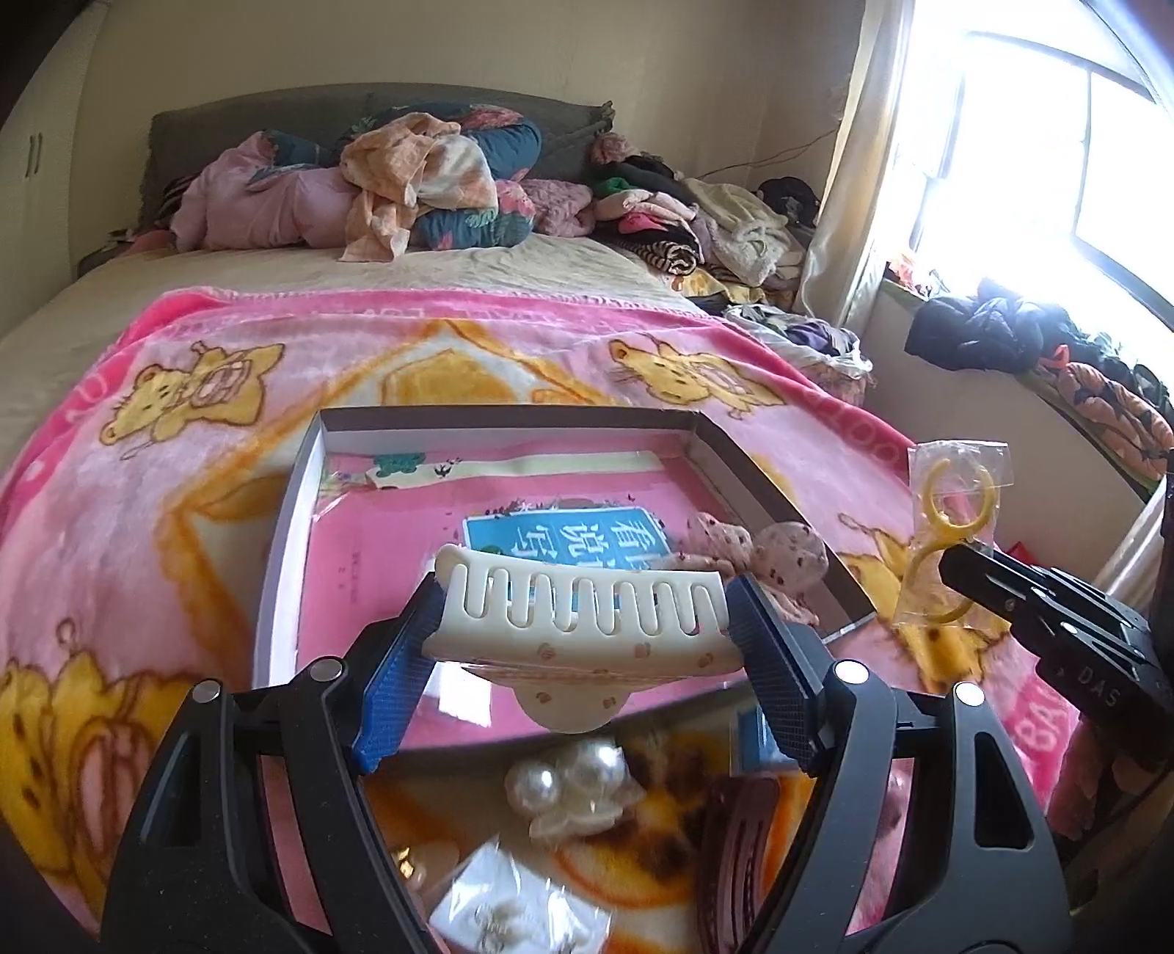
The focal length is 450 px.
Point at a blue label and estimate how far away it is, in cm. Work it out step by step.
Location: (566, 533)
Opposite edges: (463, 524), (667, 540)
Size in the image = √((667 − 463)² + (540 − 524)²) = 205 px
True size ≈ 12.8 cm
Distance = focal length × true size / size in the image = 450 × 12.8 / 205 = 28.1 cm
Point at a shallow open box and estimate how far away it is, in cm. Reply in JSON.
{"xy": [294, 514], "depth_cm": 20.3}
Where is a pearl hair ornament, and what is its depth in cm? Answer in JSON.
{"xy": [573, 789], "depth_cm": 12.9}
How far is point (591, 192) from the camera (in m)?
1.547
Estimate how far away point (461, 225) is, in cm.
97.6
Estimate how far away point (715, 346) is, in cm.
66.2
